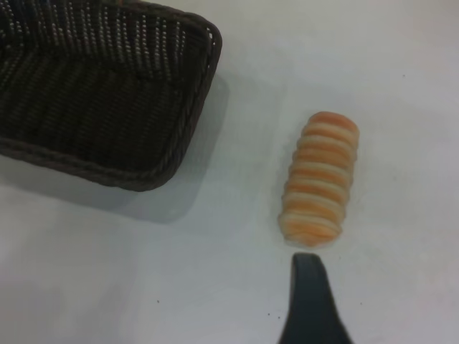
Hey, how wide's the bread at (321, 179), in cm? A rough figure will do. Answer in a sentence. The physical width of the bread at (321, 179) comes out to 6 cm.
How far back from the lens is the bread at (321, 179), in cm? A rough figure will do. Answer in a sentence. Measured from the camera, the bread at (321, 179) is 43 cm away.
